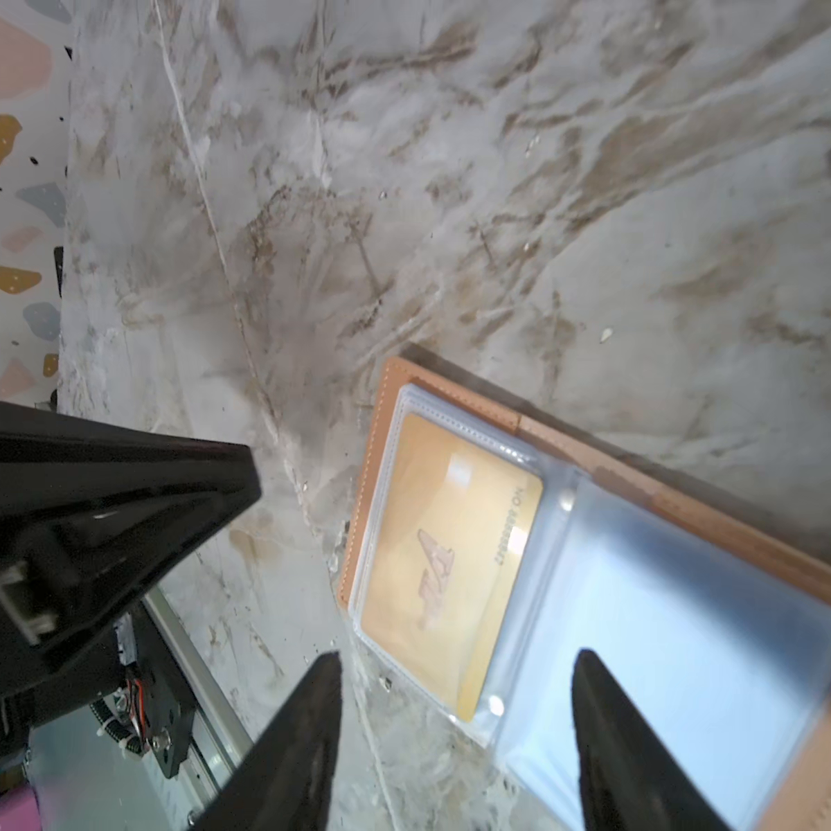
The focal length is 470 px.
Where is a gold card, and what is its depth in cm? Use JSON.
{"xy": [463, 500], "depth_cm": 15.9}
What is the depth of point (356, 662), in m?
0.205
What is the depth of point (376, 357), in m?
0.187
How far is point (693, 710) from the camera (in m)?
0.115
